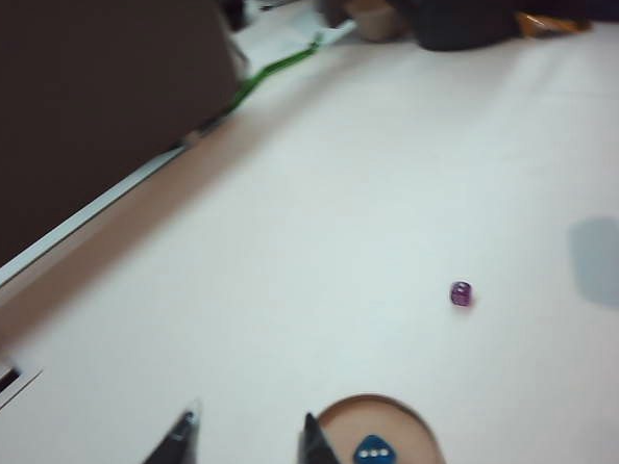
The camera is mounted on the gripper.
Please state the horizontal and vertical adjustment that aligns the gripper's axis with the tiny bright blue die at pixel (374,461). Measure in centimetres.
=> right 3.6 centimetres and down 6.6 centimetres
